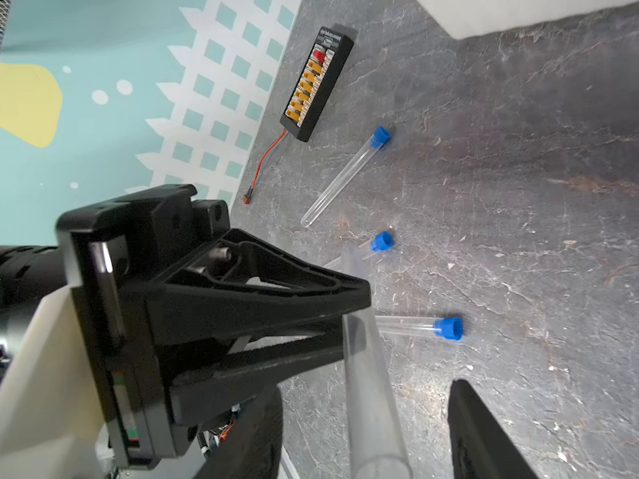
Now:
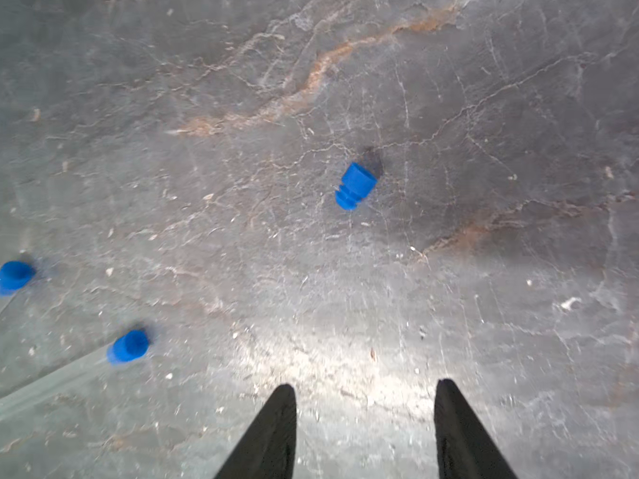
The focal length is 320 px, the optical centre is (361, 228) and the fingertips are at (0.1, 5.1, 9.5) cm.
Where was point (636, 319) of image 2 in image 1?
out of view
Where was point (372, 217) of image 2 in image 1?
out of view
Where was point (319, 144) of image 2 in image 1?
out of view
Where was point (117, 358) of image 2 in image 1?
[441, 332]
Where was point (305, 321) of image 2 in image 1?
out of view
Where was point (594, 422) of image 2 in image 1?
out of view
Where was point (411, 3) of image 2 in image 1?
out of view
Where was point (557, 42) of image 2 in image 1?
out of view
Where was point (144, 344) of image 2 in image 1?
[459, 332]
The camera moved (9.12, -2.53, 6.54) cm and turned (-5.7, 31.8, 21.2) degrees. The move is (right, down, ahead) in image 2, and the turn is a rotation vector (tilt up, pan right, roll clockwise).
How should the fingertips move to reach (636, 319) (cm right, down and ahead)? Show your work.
Same point in image 1: out of view, so can't triangulate
Depth by eye ≈ 15.0 cm
Right of the camera ≈ 12.9 cm
Down from the camera ≈ 4.0 cm
From the fingertips = (right, down, depth) - fingertips = (12.9, 4.0, 15.0) - (0.1, 5.1, 9.5) = (12.8, -1.1, 5.5) cm
Is that point where the fingertips would close? no
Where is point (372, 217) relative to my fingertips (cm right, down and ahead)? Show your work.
Same point in image 1: out of view, so can't triangulate
Depth by eye ≈ 17.3 cm
Right of the camera = (x - centre x) × depth / focal length = (372 - 361) × 17.3 / 320 = 0.6 cm
Down from the camera = (y - centre y) × depth / focal length = (217 - 228) × 17.3 / 320 = -0.6 cm
From the fingertips = (right, down, depth) - fingertips = (0.6, -0.6, 17.3) - (0.1, 5.1, 9.5) = (0.5, -5.7, 7.8) cm
Is that point where the fingertips would close? no
